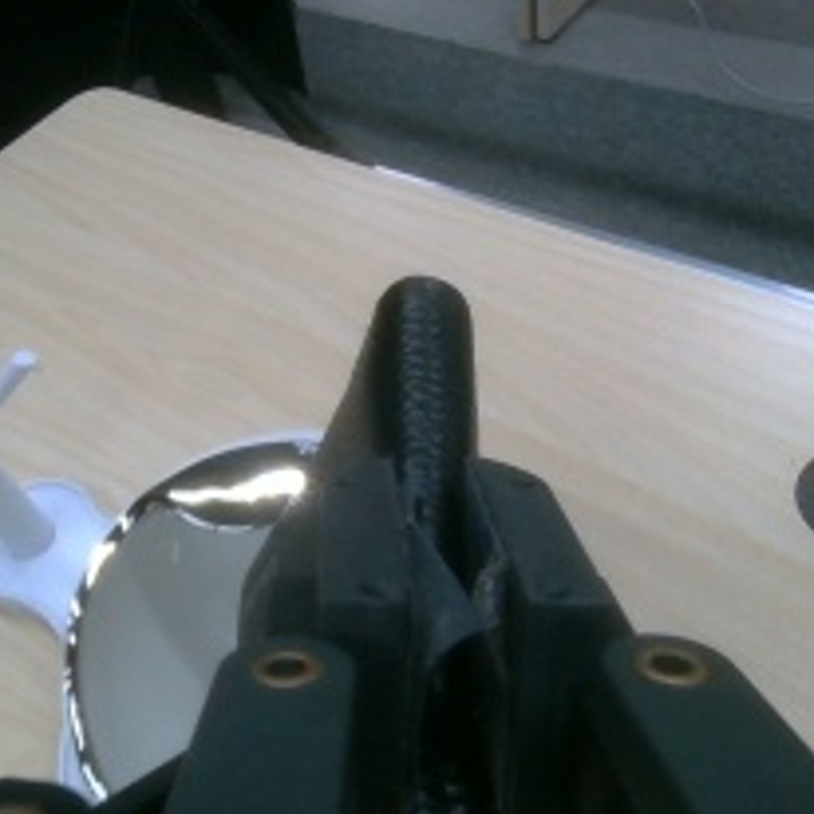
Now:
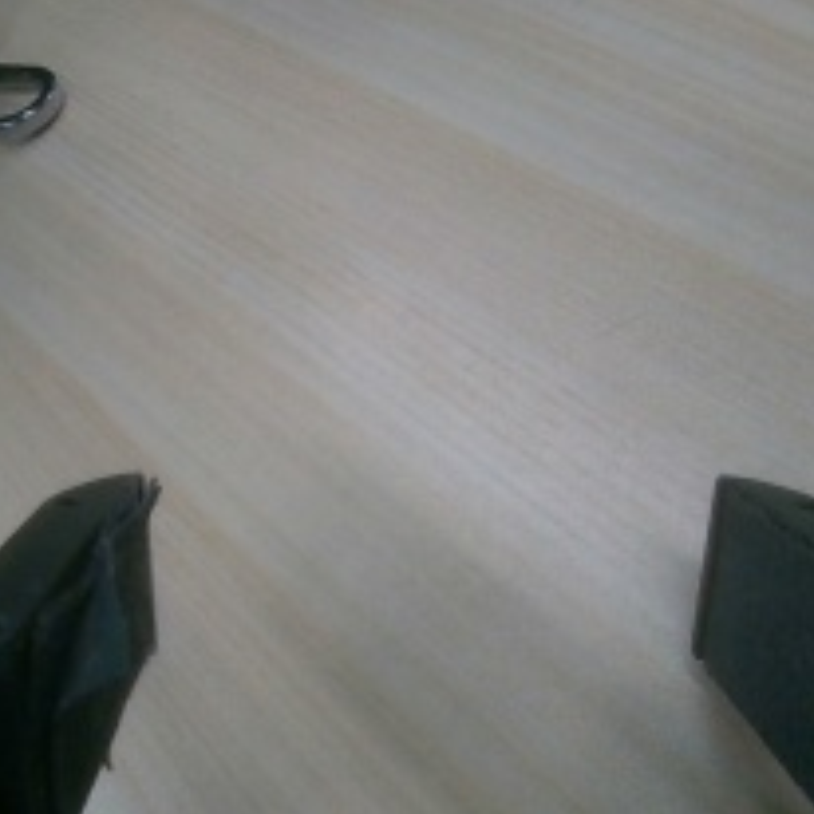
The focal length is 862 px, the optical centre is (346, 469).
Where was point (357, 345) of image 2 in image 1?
out of view
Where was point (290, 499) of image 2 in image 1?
out of view
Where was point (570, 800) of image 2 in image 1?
out of view
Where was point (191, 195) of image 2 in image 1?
out of view
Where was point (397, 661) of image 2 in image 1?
out of view
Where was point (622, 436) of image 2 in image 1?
out of view
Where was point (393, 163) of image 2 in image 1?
out of view
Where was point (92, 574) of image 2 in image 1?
on the gripper
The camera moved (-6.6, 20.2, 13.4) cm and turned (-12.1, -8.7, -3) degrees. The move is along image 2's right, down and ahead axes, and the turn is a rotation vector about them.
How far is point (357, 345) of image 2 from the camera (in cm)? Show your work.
In image 1: out of view, so can't triangulate
Depth ≈ 14.5 cm
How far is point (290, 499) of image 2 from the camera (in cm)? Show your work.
In image 1: out of view, so can't triangulate
Depth ≈ 13.8 cm
